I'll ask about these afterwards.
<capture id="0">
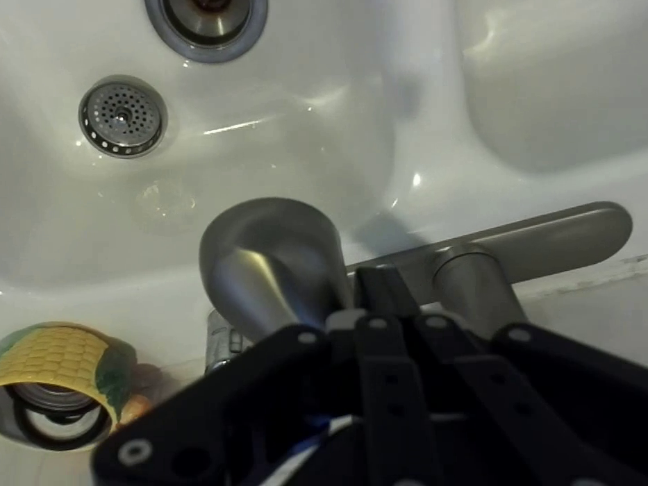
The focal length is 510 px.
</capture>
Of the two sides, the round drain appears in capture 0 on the left.
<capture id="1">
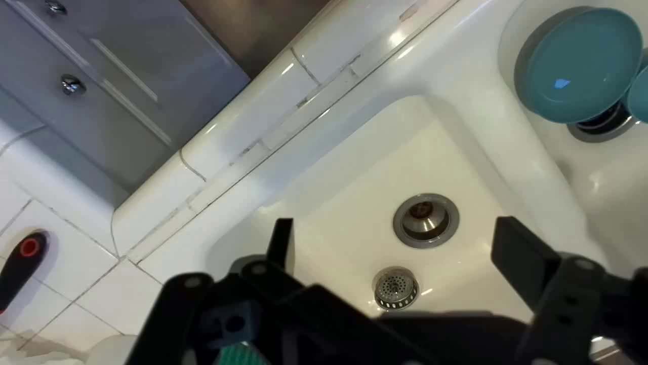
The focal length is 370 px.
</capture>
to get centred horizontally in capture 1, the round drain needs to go left.
